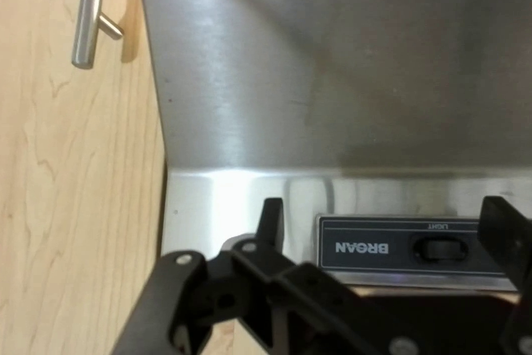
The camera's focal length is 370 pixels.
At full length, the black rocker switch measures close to 1.1 inches.
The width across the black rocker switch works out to 0.5 inches.
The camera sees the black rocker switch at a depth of 7.8 inches.
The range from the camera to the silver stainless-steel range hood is 6.6 inches.
